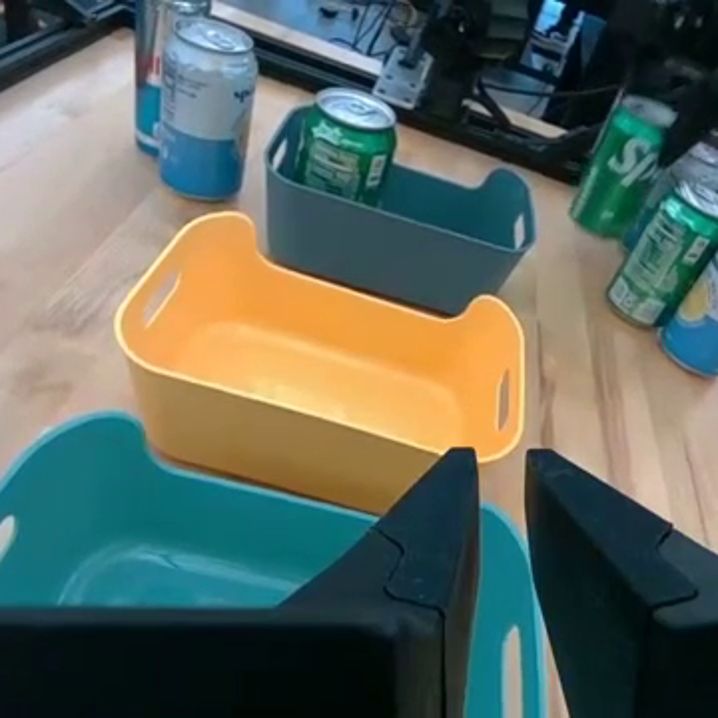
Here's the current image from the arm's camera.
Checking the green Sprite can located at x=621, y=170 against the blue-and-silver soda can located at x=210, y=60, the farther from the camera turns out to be the green Sprite can.
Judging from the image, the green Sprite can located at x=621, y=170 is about 0.14 m long.
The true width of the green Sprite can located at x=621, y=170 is 0.06 m.
